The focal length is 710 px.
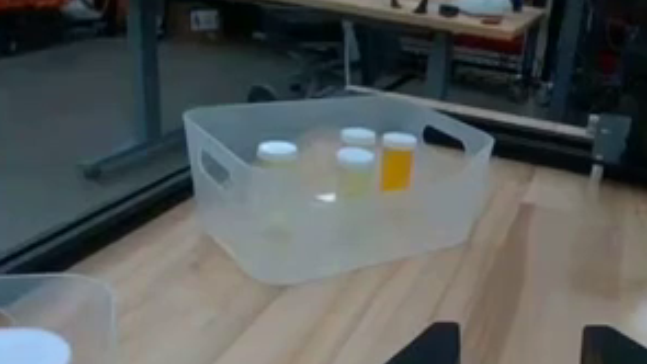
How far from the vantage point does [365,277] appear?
1.587 feet

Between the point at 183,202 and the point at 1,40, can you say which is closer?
the point at 183,202

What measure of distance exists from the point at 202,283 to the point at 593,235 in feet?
1.040

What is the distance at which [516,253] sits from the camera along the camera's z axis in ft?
1.734

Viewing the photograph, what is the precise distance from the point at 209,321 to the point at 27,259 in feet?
0.388

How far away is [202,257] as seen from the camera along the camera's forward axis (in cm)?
49.9

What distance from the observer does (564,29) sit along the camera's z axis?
99.79 inches

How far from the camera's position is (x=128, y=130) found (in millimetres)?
3700

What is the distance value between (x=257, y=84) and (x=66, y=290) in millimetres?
4120

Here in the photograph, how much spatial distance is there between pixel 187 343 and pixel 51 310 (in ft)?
0.255

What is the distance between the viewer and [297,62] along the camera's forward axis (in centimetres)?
504.1

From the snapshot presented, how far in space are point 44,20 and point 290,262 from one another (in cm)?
535.7

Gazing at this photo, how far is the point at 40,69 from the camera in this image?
4.631 metres

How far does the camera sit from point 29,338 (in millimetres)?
282

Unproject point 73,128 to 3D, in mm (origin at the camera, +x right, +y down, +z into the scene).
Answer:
(-1152, -242, 3689)

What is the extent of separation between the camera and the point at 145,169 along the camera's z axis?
10.571 ft

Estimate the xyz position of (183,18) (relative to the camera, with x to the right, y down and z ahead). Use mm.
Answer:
(-942, -1132, 5374)

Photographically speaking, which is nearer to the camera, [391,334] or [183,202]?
[391,334]

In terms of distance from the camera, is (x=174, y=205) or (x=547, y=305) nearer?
(x=547, y=305)

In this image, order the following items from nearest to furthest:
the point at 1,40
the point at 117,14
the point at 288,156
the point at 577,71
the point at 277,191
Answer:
the point at 277,191 → the point at 288,156 → the point at 577,71 → the point at 1,40 → the point at 117,14

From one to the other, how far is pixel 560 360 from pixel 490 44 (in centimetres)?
210.6

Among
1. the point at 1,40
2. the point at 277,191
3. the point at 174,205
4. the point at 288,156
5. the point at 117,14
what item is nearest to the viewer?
the point at 277,191

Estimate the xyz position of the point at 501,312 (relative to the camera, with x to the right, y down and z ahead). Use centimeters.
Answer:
(11.5, 8.5, 44.5)
